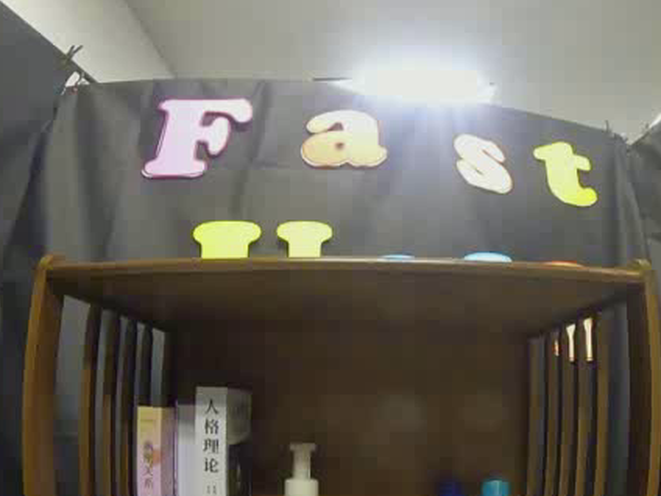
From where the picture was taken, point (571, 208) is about 1.46 m away.
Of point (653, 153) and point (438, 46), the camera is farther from point (438, 46).
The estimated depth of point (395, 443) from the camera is 0.66 m.
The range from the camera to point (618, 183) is 1.54 m.
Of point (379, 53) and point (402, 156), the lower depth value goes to point (402, 156).
